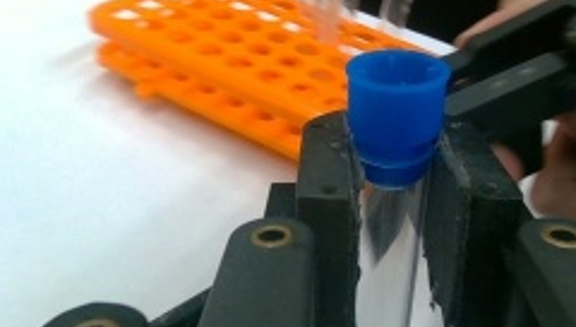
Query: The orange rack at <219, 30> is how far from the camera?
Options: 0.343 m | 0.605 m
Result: 0.343 m
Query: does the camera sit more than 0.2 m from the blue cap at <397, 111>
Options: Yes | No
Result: No
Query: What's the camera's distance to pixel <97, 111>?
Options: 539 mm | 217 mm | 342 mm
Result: 342 mm
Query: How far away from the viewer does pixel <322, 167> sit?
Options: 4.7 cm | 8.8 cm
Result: 8.8 cm
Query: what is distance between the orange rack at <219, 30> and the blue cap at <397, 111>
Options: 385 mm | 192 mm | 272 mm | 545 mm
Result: 272 mm
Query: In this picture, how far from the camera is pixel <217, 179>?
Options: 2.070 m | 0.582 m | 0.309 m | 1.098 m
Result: 0.309 m
